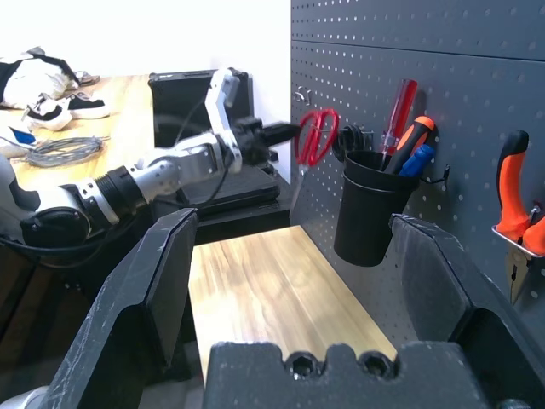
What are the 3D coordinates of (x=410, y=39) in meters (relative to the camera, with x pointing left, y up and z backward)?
(-0.164, 0.187, -0.384)

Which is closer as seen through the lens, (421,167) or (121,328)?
(121,328)

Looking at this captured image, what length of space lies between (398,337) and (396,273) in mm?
108

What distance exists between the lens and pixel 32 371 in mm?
1149

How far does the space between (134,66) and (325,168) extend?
7.061 feet

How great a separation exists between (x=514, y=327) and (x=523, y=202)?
27.7 centimetres

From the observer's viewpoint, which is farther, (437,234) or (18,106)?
(18,106)

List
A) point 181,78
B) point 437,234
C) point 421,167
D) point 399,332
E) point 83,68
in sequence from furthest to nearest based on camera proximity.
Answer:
point 83,68 → point 181,78 → point 399,332 → point 421,167 → point 437,234

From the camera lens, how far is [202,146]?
46.1 cm

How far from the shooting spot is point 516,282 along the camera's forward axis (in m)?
0.290

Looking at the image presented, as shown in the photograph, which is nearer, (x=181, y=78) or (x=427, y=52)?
(x=427, y=52)

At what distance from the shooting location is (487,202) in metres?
0.326

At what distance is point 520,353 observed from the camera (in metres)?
0.065

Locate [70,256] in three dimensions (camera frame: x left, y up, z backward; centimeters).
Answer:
(23.0, -6.2, -39.1)

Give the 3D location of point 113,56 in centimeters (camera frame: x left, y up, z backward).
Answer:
(104.6, 99.4, -228.0)

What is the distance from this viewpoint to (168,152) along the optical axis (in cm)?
44.3

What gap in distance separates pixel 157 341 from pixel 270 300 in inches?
22.18

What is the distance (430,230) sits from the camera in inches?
4.11

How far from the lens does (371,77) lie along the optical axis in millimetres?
467

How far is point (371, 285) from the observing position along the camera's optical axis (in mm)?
568

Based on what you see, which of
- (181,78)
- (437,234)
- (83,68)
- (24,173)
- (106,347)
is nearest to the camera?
(106,347)

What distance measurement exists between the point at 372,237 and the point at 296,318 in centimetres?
28.0

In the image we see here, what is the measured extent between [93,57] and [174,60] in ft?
1.723
